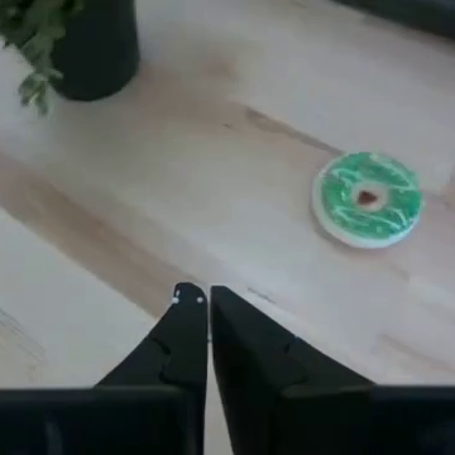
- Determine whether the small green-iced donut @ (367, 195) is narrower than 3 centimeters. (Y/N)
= N.
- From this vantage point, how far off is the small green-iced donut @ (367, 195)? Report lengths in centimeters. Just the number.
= 21
